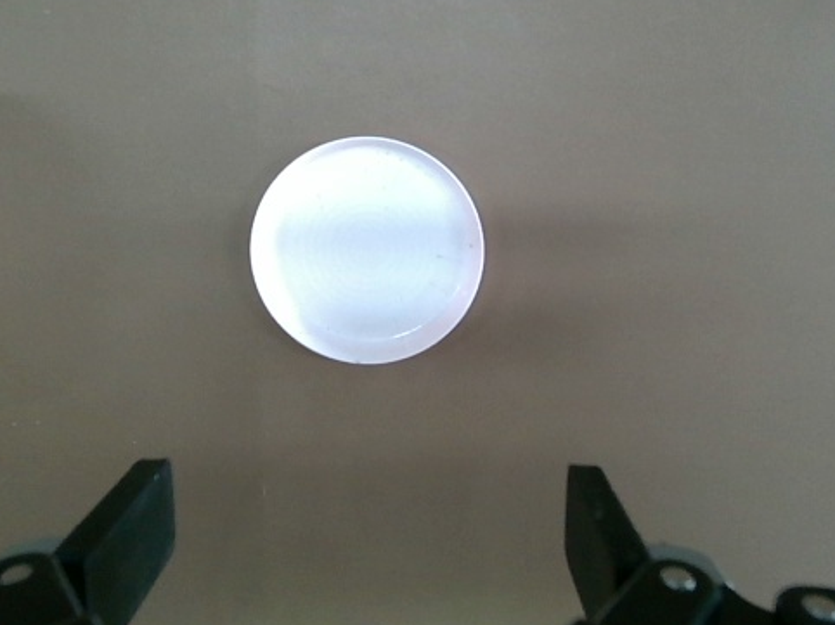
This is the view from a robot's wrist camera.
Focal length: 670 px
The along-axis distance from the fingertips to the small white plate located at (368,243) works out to 388 mm.
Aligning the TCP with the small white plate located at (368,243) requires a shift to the left.
